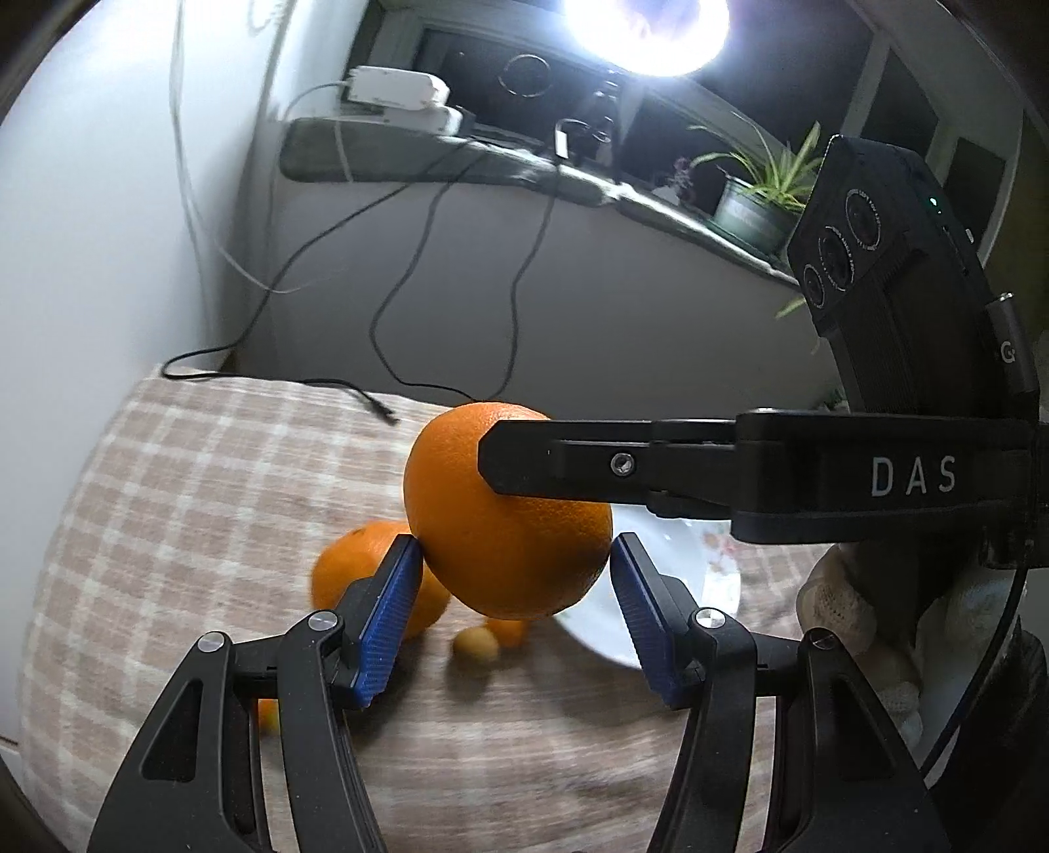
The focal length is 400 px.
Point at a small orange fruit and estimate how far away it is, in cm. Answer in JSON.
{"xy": [511, 558], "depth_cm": 10.2}
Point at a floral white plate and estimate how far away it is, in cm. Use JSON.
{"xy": [693, 552], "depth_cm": 28.3}
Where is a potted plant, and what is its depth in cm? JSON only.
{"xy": [759, 211], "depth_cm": 51.3}
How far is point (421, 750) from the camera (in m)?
0.152
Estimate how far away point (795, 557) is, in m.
0.340
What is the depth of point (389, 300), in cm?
51.9
